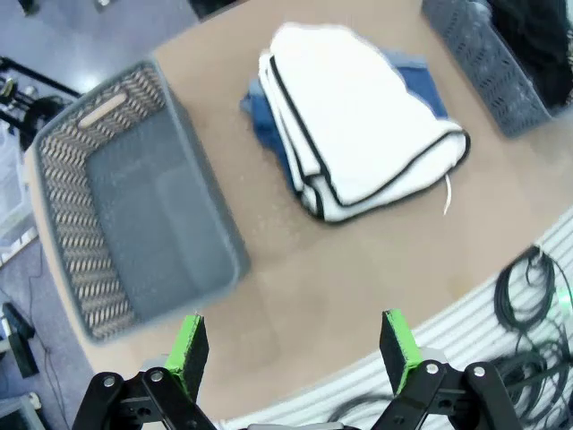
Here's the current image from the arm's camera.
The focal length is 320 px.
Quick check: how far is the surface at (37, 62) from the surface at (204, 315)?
That's roughly 226 cm.

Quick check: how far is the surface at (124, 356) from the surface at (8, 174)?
That's roughly 179 cm.

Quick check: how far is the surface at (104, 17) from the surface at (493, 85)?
That's roughly 212 cm.

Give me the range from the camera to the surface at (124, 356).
Its depth is about 45 cm.

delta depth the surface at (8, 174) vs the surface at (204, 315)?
Around 98 cm, I think.

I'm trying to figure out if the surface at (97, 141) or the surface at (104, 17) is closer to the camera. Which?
The surface at (97, 141) is closest.

